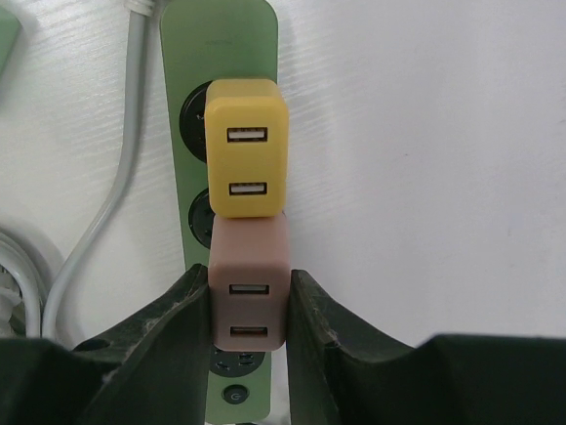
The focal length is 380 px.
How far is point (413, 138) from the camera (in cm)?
20.2
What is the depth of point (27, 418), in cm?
3.0
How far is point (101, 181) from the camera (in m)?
0.197
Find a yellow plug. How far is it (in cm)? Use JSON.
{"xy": [246, 113], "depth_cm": 11.4}
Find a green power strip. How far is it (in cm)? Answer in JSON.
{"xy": [216, 37], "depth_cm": 14.5}
